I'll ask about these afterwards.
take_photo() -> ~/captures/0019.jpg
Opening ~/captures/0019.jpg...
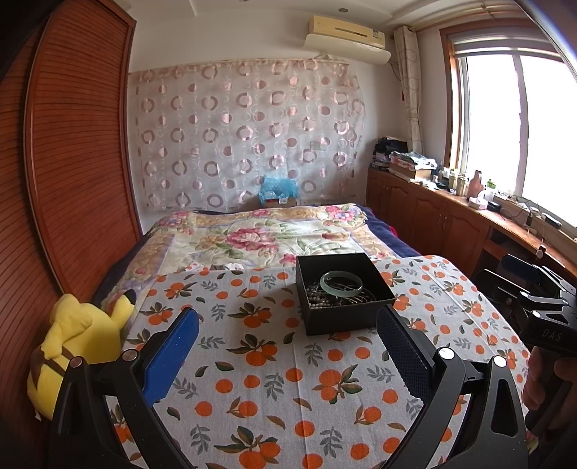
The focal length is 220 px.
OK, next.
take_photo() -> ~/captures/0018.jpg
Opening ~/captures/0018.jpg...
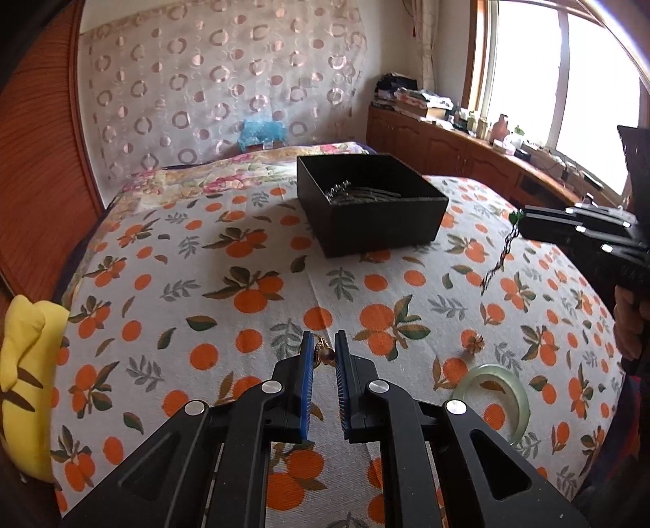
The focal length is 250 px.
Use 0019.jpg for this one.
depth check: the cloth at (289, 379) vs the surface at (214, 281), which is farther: The surface at (214, 281)
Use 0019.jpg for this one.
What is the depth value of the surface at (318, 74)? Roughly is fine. Around 165 centimeters
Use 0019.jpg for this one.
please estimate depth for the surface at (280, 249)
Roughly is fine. Around 107 centimeters
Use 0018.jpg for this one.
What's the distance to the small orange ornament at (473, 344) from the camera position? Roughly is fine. Around 16 centimeters
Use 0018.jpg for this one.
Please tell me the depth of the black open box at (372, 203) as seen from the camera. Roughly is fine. Around 20 centimeters
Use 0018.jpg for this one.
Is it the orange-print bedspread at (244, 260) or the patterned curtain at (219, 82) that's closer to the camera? The orange-print bedspread
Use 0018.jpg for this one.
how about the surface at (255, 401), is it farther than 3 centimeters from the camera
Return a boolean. True
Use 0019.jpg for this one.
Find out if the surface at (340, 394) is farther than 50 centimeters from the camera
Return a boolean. False
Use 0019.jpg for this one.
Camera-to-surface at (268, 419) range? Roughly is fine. Around 19 centimeters
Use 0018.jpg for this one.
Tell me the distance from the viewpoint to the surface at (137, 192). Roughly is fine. Around 89 centimeters
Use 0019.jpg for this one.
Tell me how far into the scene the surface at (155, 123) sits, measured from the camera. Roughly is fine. Around 157 centimeters
